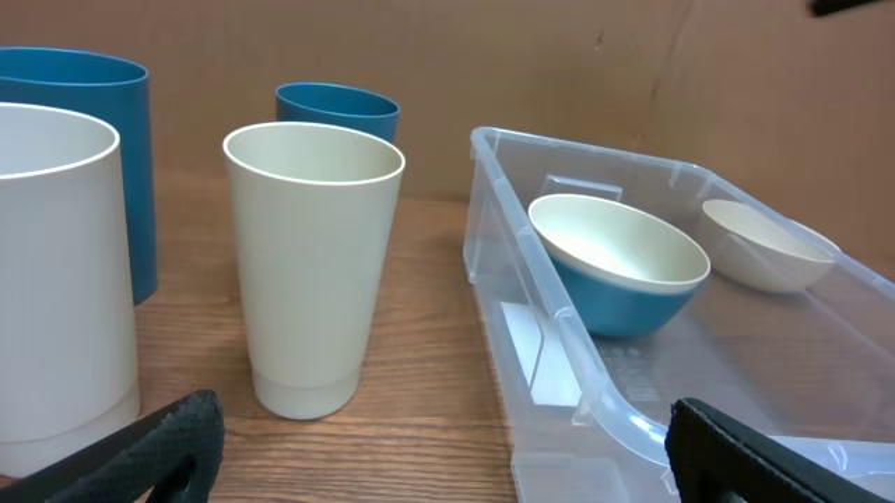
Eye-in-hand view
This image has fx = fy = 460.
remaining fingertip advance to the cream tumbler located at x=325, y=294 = 128 mm
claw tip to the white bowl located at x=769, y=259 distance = 417 mm
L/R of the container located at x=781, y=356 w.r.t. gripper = right
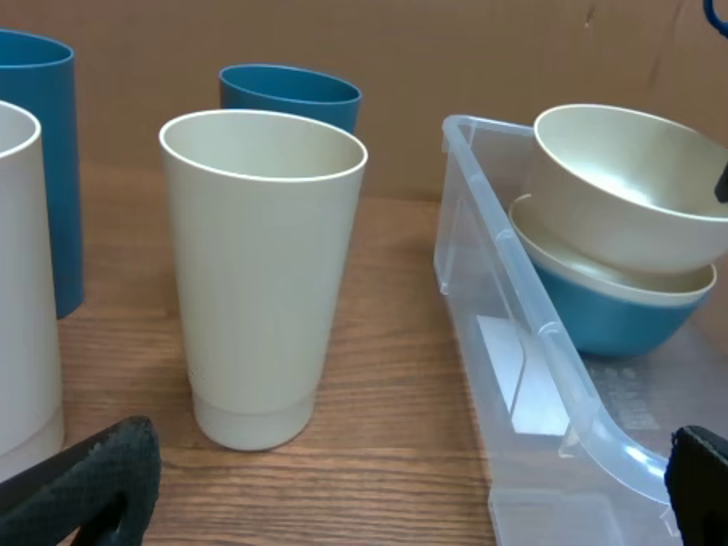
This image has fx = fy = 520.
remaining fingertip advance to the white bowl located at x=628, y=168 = 352 mm
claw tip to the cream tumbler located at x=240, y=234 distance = 140 mm
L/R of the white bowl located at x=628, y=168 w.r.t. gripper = right
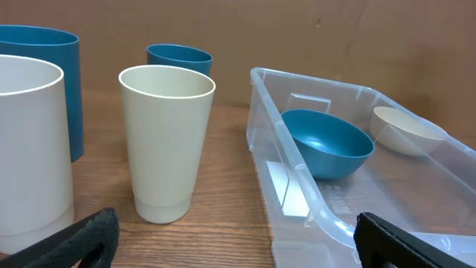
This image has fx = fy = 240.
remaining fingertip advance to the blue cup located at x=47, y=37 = 257 mm
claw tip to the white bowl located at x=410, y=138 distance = 415 mm
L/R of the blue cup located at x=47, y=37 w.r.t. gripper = left
